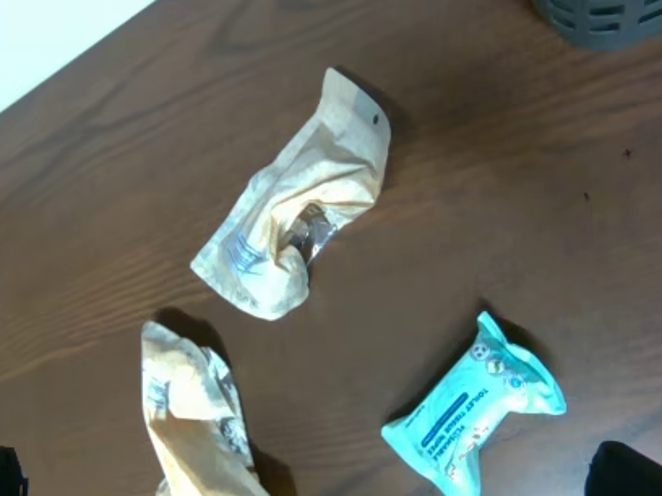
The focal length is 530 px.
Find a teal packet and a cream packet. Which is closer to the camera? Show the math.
Teal packet: at (500, 381), depth ≈ 34.6 cm
Cream packet: at (312, 192), depth ≈ 41.7 cm
Comparison: 34.6 < 41.7
Closer: teal packet
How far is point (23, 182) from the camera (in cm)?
66.7
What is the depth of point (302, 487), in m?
0.451
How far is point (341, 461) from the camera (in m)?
0.438
